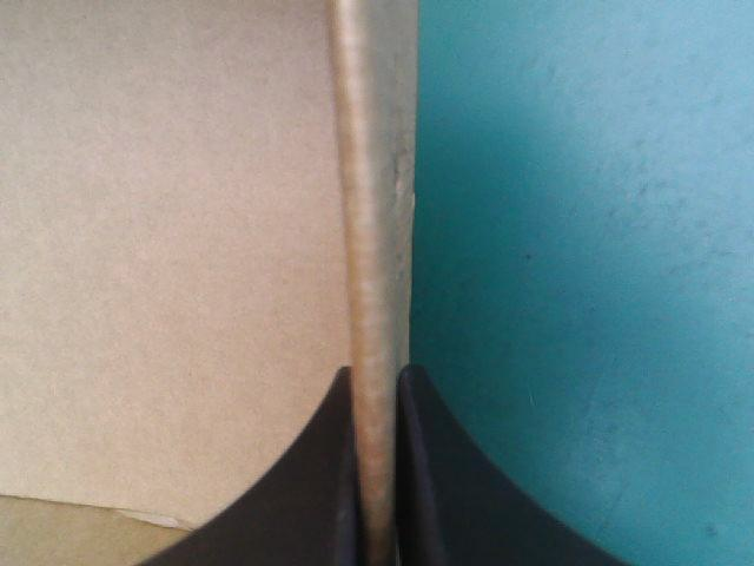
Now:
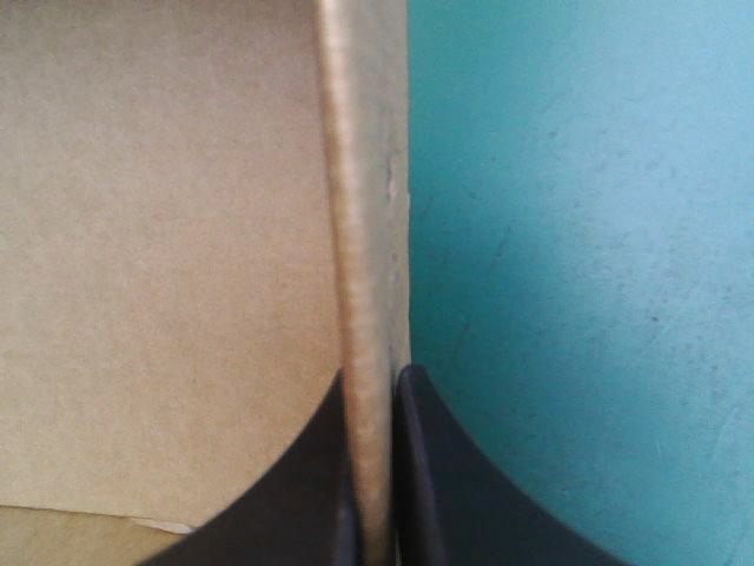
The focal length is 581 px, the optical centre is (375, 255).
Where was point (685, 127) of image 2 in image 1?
[548, 24]
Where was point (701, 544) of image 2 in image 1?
[576, 508]
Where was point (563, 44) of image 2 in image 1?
out of view
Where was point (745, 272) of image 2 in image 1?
[617, 197]
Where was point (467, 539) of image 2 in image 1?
on the gripper
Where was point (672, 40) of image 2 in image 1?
out of view
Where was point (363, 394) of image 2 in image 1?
moved
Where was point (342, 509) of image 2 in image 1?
on the gripper
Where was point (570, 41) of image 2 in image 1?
out of view
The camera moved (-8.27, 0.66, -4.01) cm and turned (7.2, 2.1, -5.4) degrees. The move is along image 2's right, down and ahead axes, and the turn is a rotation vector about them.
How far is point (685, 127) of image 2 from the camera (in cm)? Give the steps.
Match in image 1: (548, 24)
Lens distortion: small
With the camera's turn undone = (548, 24) rotated by (-7.2, -2.1, 5.4) degrees = (535, 122)
Shift in x = 535 - 685 = -150 px
Pixels from centre = 535 - 375 = 160 px
Depth = (focal length * move right - pixels from centre * move ahead) / shift = (581 * (-8.27) - 160 * (-4.01)) / (-150) = (-4804.87 - (-641.6)) / (-150) = -4163.27 / (-150) = 27.8 cm
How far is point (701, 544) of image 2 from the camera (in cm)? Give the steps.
Match in image 1: (576, 508)
Lens distortion: small
With the camera's turn undone = (576, 508) rotated by (-7.2, -2.1, 5.4) degrees = (536, 615)
Shift in x = 536 - 701 = -165 px
Pixels from centre = 536 - 375 = 161 px
Depth = (focal length * move right - pixels from centre * move ahead) / shift = (581 * (-8.27) - 161 * (-4.01)) / (-165) = (-4804.87 - (-645.61)) / (-165) = -4159.26 / (-165) = 25.2 cm
